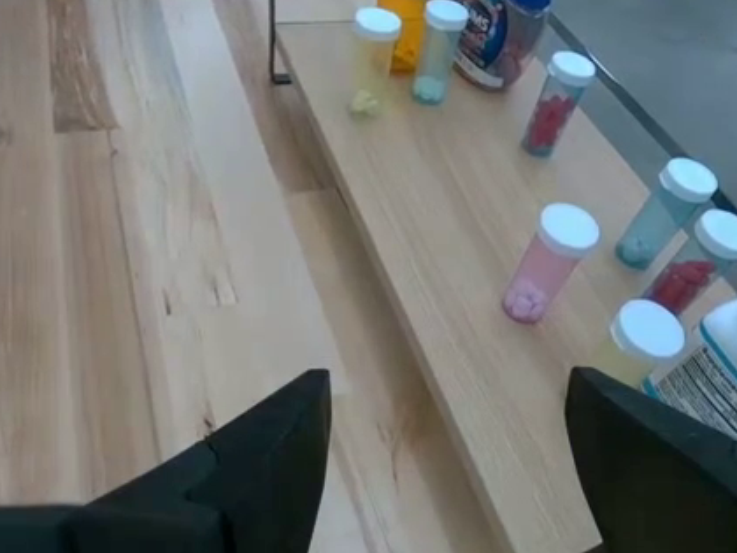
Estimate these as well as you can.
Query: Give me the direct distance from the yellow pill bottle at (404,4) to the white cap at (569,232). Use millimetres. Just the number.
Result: 207
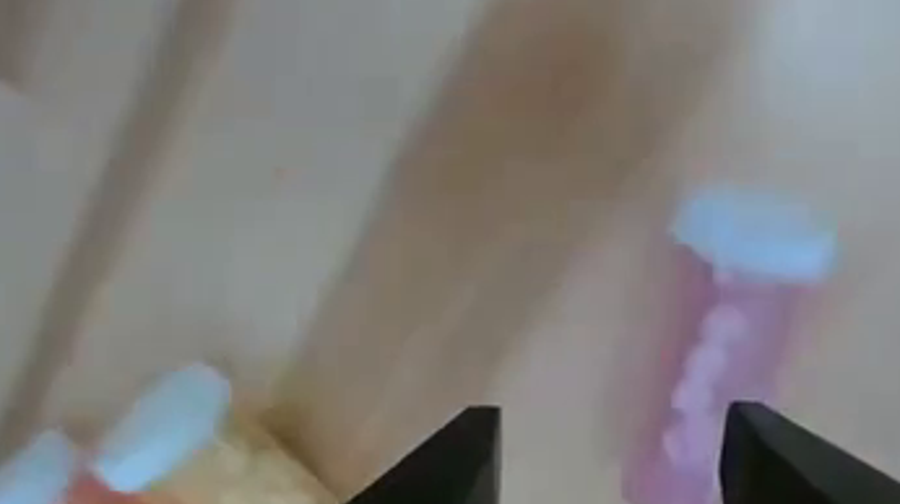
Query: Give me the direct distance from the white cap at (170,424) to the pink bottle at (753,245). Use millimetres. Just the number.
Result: 116
